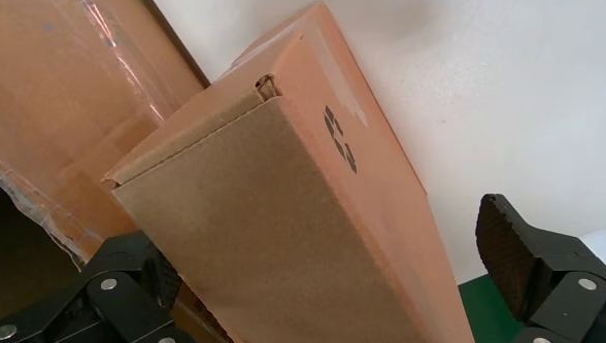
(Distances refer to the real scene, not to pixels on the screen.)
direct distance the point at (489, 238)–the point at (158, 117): 192 millimeters
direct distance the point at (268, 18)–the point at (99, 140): 161 millimeters
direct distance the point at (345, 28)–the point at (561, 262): 242 millimeters
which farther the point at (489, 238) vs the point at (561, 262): the point at (489, 238)
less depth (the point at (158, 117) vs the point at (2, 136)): the point at (2, 136)
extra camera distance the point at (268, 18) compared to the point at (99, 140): 111 millimeters
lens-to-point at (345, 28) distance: 319 millimeters
